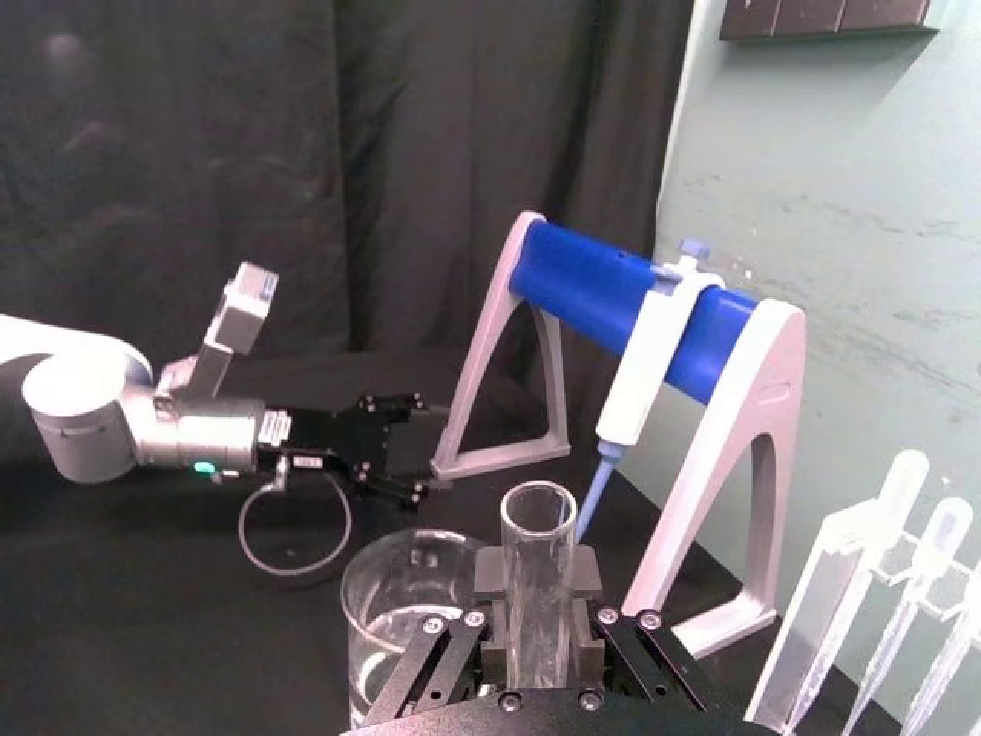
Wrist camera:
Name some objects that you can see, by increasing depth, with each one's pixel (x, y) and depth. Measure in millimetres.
1. white micropipette: [951, 520], 268 mm
2. plastic transfer pipette: [909, 469], 278 mm
3. clear glass beaker: [400, 578], 375 mm
4. blue white pipette stand: [678, 325], 380 mm
5. black curtain: [379, 157], 828 mm

